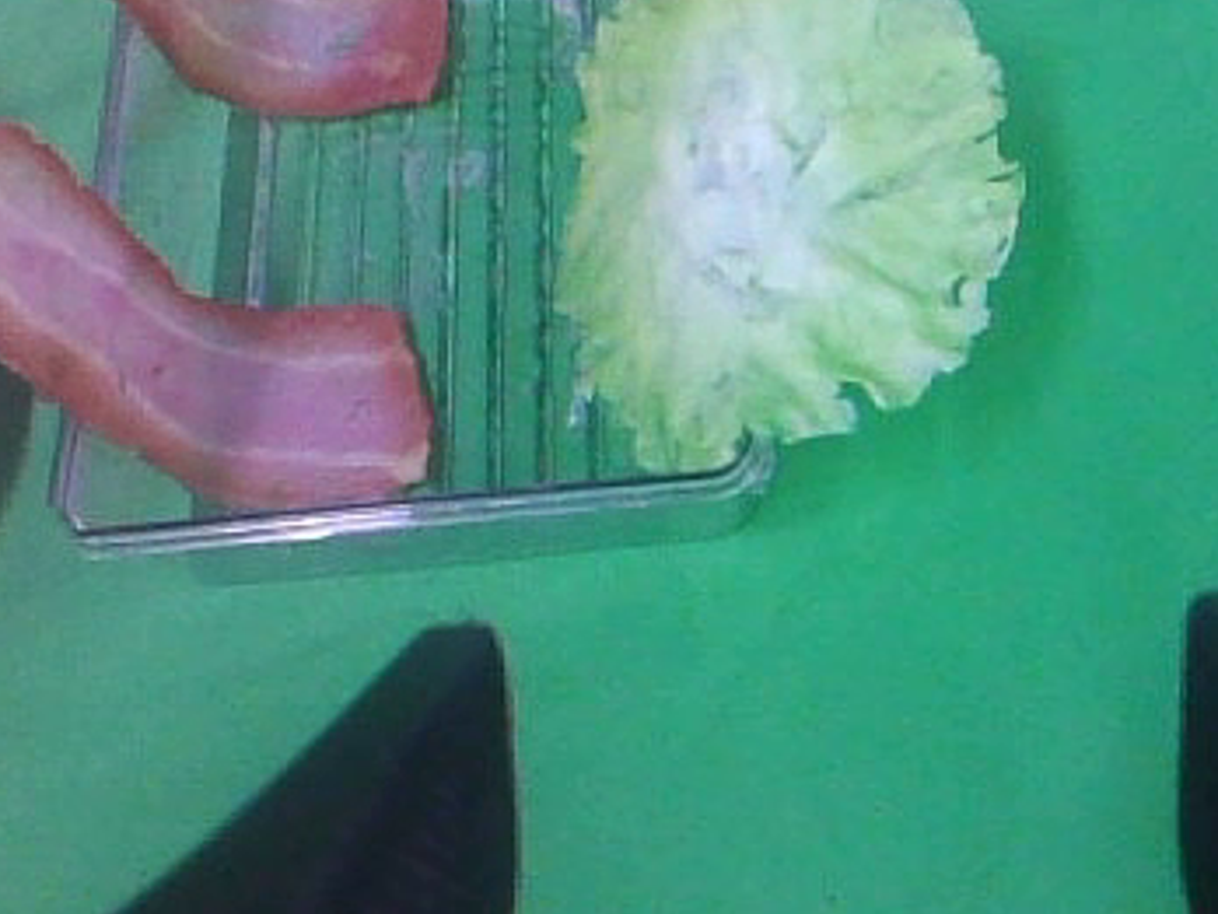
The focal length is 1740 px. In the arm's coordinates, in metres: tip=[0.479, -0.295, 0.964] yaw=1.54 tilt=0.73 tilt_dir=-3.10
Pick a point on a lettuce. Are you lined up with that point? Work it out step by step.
Lettuce: at (799, 190)
Going straight down, the gripper lands at: (862, 867)
Gap right in the image: about -0.011 m
Gap up in the image: about 0.121 m
Image right, in the arm's axes = (cos(yaw), sin(yaw)) = (cos(1.54), sin(1.54)) = (0.031, 1.000)
Image up, in the arm's axes = (-sin(yaw), cos(yaw)) = (-1.000, 0.031)
Move = gap right * image right + gap up * image up = -0.011 * (0.031, 1.000) + 0.121 * (-1.000, 0.031) = (-0.121, -0.007) m
Goal = tip + move = (0.479, -0.295) + (-0.121, -0.007) = (0.358, -0.302) m
Length of the move = sqrt((-0.121)^2 + (-0.007)^2) = 0.121 m
Lined up (within 0.02 m)? 0.121 >= 0.02, so no
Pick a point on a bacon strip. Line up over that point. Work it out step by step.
Bacon strip: at (278, 40)
Going straight down, the gripper lands at: (862, 867)
Gap right in the image: about -0.136 m
Gap up in the image: about 0.185 m
Image right, in the arm's axes = (cos(yaw), sin(yaw)) = (cos(1.54), sin(1.54)) = (0.031, 1.000)
Image up, in the arm's axes = (-sin(yaw), cos(yaw)) = (-1.000, 0.031)
Move = gap right * image right + gap up * image up = -0.136 * (0.031, 1.000) + 0.185 * (-1.000, 0.031) = (-0.189, -0.130) m
Goal = tip + move = (0.479, -0.295) + (-0.189, -0.130) = (0.290, -0.425) m
Length of the move = sqrt((-0.189)^2 + (-0.130)^2) = 0.229 m
Lined up before moving (within 0.02 m)? 0.229 >= 0.02, so no
